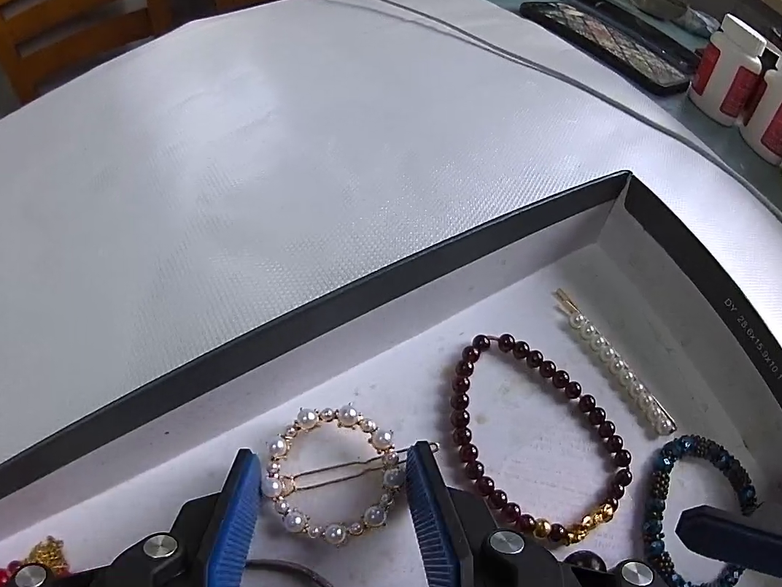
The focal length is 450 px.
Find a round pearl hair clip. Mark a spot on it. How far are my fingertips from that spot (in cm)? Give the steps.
Where the fingertips would meet: pixel (335, 466), depth ~ 13.1 cm
Round pearl hair clip: pixel (277, 484), depth ~ 12.4 cm
Ahead = object depth - fingertip depth = 12.4 - 13.1 = -0.7 cm
Right of the fingertips ~ -1.7 cm
Down from the fingertips ~ 0.4 cm
Straight-line distance = sqrt(ahead**2 + right**2 + down**2) = sqrt((-0.7)**2 + (-1.7)**2 + 0.4**2) = 1.9 cm
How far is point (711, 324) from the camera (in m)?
0.124
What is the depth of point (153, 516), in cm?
12.4
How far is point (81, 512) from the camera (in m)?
0.124
